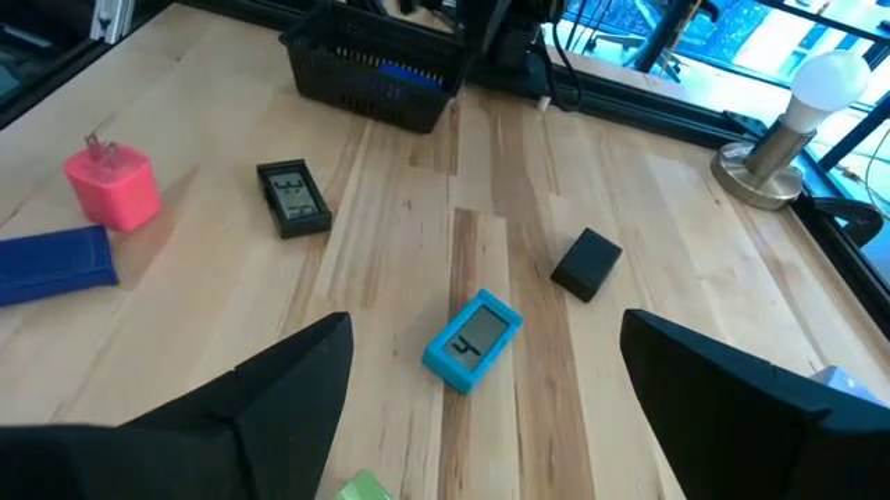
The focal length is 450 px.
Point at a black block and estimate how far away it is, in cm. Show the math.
Location: (579, 275)
Edge pixels: (568, 252), (605, 276)
Size in pixels = √((605 − 568)² + (276 − 252)²) = 44 px
True size ≈ 3.3 cm
Depth = focal length × true size ÷ size in pixels = 450 × 3.3 ÷ 44 = 33.8 cm
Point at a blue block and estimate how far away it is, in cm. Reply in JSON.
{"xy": [53, 263], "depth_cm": 23.6}
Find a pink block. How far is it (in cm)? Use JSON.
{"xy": [116, 188], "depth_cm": 25.3}
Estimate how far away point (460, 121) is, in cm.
46.4
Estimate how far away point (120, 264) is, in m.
0.262
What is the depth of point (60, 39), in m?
0.880
